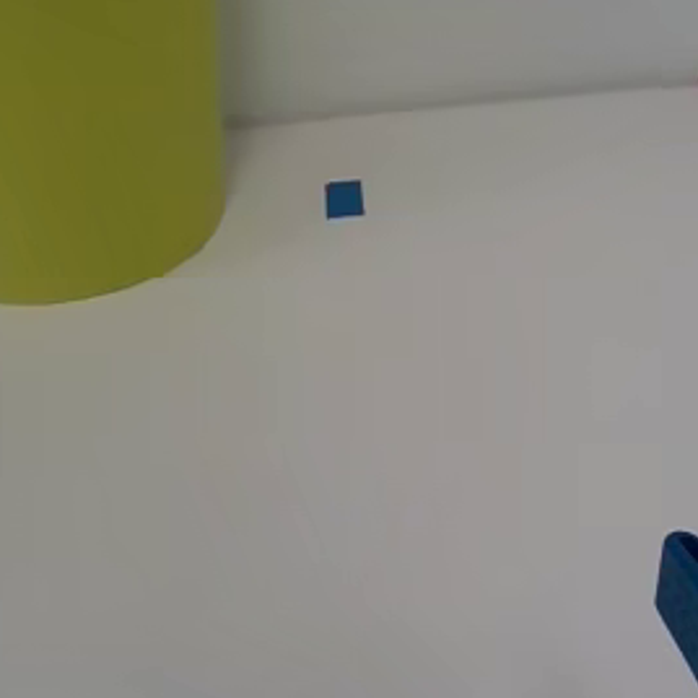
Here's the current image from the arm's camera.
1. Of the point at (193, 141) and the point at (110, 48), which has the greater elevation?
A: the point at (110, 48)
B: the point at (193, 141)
A
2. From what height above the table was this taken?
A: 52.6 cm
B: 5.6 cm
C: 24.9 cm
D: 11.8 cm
C
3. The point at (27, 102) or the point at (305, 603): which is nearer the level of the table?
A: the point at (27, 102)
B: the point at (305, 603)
B
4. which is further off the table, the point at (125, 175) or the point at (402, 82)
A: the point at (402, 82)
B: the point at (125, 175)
B
